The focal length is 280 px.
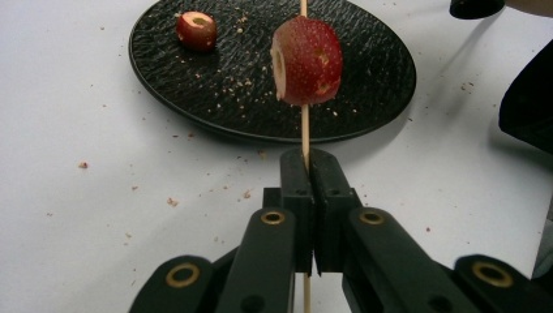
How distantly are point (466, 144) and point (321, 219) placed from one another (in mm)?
172

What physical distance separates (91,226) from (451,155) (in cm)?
21.6

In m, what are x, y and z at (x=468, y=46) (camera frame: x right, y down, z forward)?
(0.200, -0.115, 0.293)

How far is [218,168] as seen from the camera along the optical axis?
16.1cm

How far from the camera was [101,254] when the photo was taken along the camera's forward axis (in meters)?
0.126

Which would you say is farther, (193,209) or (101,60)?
(101,60)

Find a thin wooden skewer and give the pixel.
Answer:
[303,131]

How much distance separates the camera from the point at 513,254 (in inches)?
5.86

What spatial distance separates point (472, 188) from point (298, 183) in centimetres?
14.6

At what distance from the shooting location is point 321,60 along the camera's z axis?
79 mm

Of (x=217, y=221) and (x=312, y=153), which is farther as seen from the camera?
(x=217, y=221)

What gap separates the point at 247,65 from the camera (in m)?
0.210

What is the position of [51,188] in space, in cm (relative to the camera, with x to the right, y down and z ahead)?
(-11.4, 1.6, 14.2)

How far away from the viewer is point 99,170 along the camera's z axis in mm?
152

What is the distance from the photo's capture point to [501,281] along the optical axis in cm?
5.4

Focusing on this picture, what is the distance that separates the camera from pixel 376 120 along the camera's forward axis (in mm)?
170

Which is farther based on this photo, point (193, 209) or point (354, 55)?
point (354, 55)
